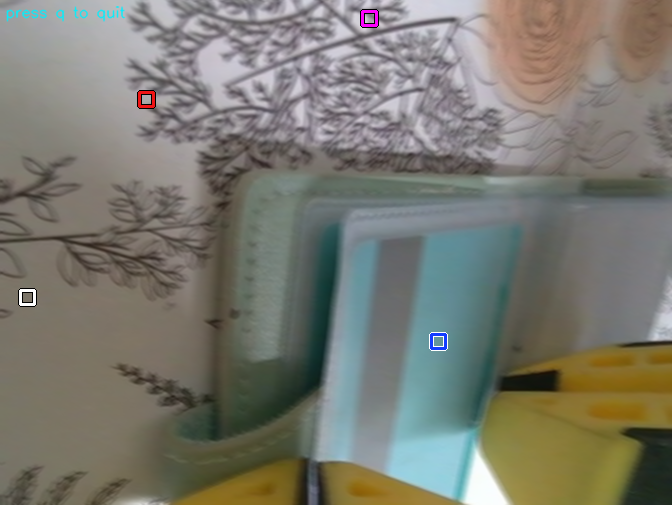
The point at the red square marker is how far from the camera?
7.6 cm.
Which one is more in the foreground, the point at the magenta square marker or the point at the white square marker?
The point at the white square marker.
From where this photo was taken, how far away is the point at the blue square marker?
11.7 cm.
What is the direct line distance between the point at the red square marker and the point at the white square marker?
3.2 cm.
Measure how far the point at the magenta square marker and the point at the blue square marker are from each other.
6.5 cm.
